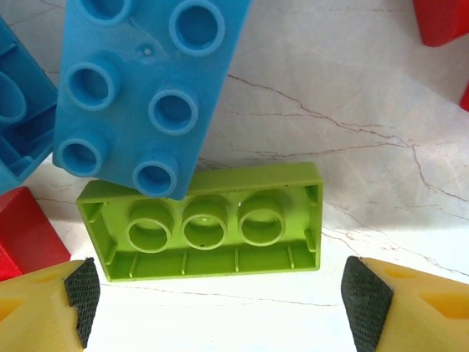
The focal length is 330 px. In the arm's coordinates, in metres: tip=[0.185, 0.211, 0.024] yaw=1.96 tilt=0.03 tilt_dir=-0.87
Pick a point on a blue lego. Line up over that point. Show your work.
Blue lego: at (156, 17)
Going straight down, the gripper lands at: (220, 258)
Gap right in the image ≈ -0.011 m
Gap up in the image ≈ 0.068 m
Image right, in the arm's axes = (cos(yaw), sin(yaw)) = (cos(1.96), sin(1.96)) = (-0.379, 0.925)
Image up, in the arm's axes = (-sin(yaw), cos(yaw)) = (-0.925, -0.379)
Move = gap right · image right + gap up · image up = -0.011 · (-0.379, 0.925) + 0.068 · (-0.925, -0.379) = (-0.059, -0.036) m
Target = tip + move = (0.185, 0.211) + (-0.059, -0.036) = (0.126, 0.175) m
Length of the move = √((-0.059)² + (-0.036)²) = 0.069 m
Lined up to begin with (within 0.02 m)? 0.069 ≥ 0.02, so no
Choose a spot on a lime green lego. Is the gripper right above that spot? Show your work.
Lime green lego: at (244, 220)
Going straight down, the gripper lands at: (220, 258)
Gap right in the image ≈ 0.006 m
Gap up in the image ≈ 0.016 m
Image right, in the arm's axes = (cos(yaw), sin(yaw)) = (cos(1.96), sin(1.96)) = (-0.379, 0.925)
Image up, in the arm's axes = (-sin(yaw), cos(yaw)) = (-0.925, -0.379)
Move = gap right · image right + gap up · image up = 0.006 · (-0.379, 0.925) + 0.016 · (-0.925, -0.379) = (-0.017, -0.001) m
Target = tip + move = (0.185, 0.211) + (-0.017, -0.001) = (0.168, 0.210) m
Length of the move = √((-0.017)² + (-0.001)²) = 0.017 m
Lined up (within 0.02 m)? 0.017 < 0.02, so yes
